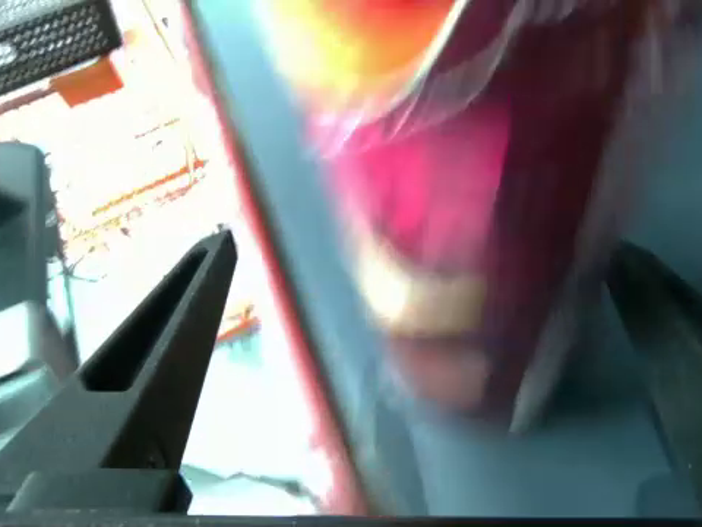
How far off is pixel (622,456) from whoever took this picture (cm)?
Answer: About 16.3 cm.
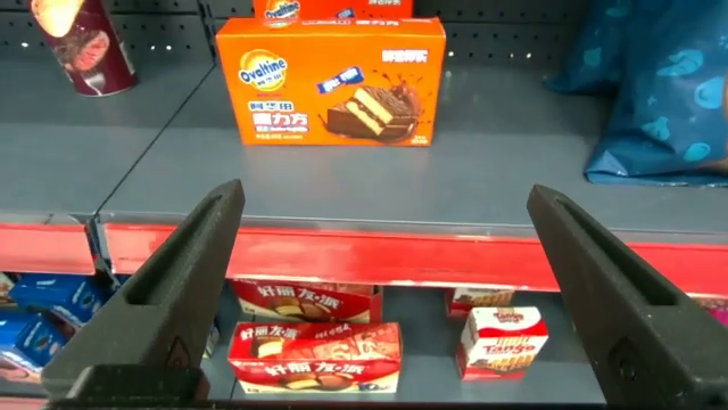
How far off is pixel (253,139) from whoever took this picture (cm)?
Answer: About 34.9 cm.
